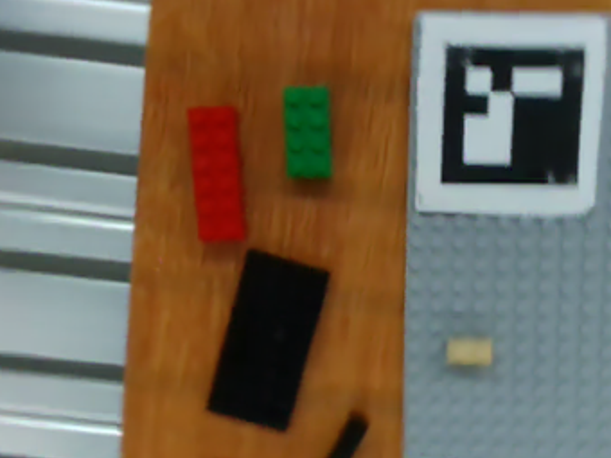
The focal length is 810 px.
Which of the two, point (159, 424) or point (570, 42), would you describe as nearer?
point (570, 42)

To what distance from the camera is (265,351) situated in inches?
12.02

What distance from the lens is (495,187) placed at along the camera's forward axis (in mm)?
292

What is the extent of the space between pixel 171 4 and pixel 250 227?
85 mm

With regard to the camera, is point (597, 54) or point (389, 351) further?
point (389, 351)

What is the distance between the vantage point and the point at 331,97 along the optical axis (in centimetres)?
30.0

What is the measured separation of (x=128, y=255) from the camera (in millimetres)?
316

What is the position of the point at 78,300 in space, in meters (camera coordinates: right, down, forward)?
(-0.086, 0.028, 0.319)

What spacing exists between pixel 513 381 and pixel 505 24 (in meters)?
0.131

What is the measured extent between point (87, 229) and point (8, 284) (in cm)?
3.8

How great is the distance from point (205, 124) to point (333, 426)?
0.123 metres

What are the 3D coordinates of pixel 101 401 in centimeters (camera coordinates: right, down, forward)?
(-7.9, 6.7, 32.2)

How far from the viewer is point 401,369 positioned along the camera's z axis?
1.003 ft

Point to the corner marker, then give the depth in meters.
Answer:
(507, 110), 0.289 meters

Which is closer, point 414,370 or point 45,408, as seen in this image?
point 414,370

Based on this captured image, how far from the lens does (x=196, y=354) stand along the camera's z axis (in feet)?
1.030

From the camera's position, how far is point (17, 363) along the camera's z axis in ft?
1.063

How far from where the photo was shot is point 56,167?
0.316 m
